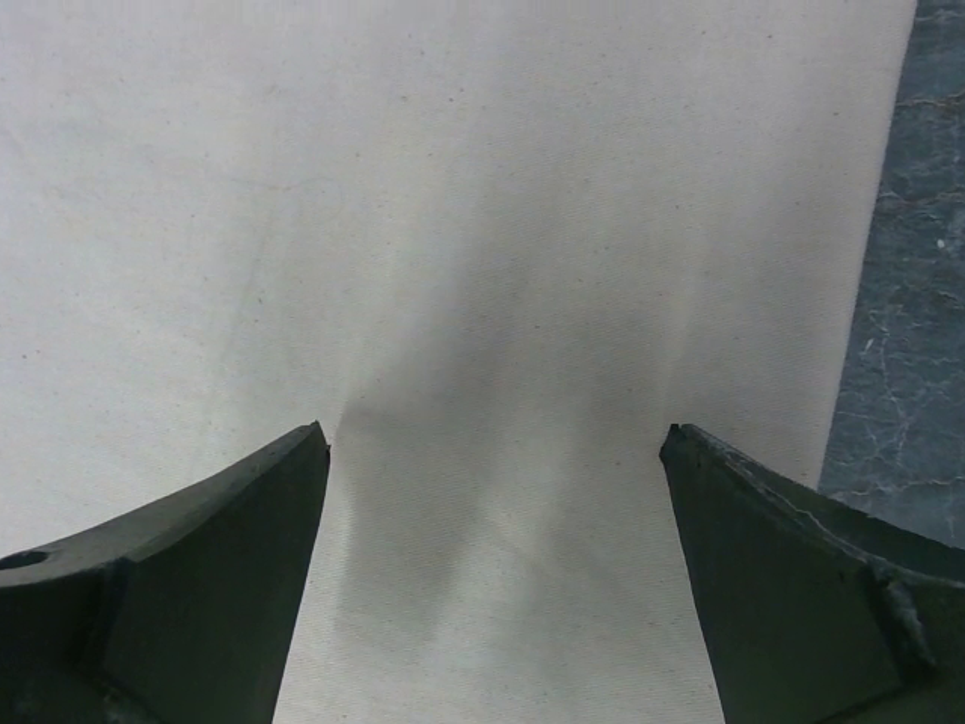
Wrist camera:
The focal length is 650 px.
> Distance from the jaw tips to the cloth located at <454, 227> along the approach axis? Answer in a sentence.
The remaining forward travel before the fingers are even with the cloth located at <454, 227> is 4.4 cm.
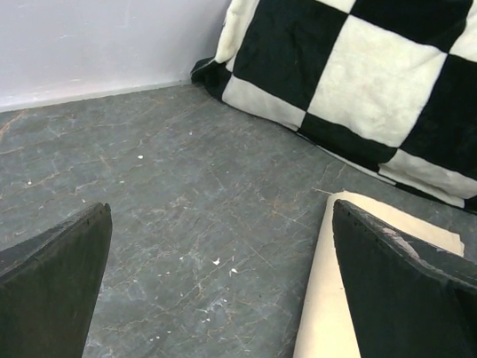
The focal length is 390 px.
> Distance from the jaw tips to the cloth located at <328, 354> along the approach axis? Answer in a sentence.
The remaining forward travel before the fingers are even with the cloth located at <328, 354> is 1.9 cm.
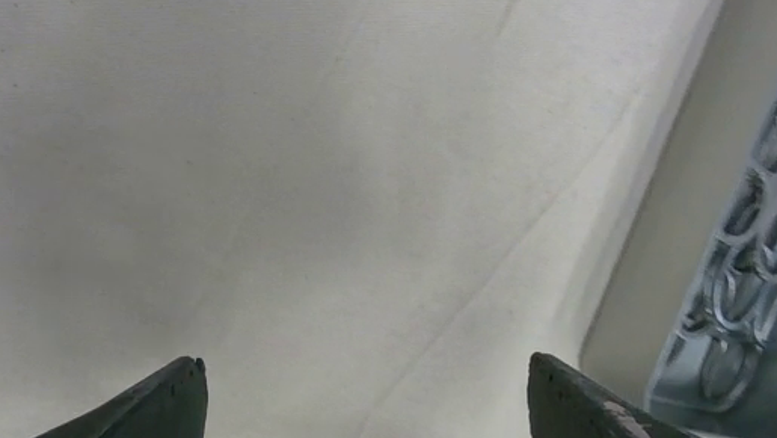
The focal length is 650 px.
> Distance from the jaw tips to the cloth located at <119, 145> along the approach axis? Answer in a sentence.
The remaining forward travel before the fingers are even with the cloth located at <119, 145> is 3.1 cm.
